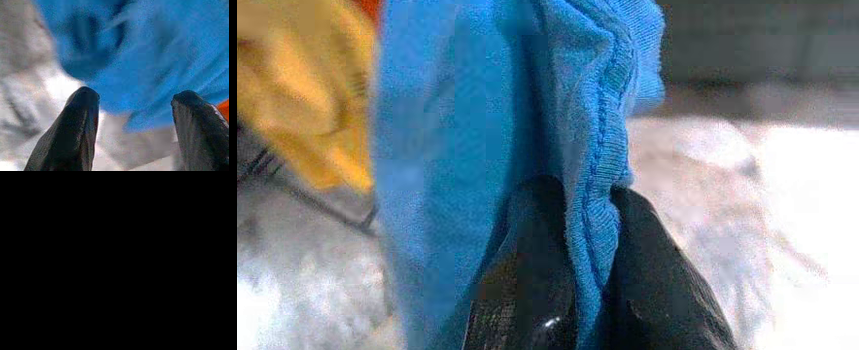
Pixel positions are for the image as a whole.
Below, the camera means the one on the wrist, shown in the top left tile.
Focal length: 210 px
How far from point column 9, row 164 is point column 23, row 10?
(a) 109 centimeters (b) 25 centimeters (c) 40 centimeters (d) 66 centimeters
(d) 66 centimeters
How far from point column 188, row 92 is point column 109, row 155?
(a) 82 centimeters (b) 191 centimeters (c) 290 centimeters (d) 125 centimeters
(a) 82 centimeters
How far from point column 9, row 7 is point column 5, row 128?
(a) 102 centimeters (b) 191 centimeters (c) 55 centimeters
(c) 55 centimeters
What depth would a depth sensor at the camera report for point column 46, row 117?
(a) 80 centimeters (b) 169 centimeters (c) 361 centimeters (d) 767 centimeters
(a) 80 centimeters
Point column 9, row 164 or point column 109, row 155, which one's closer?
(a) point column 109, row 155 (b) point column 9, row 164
(b) point column 9, row 164
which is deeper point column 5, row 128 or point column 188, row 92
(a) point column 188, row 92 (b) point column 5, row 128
(b) point column 5, row 128
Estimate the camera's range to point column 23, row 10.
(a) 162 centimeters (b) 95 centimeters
(b) 95 centimeters
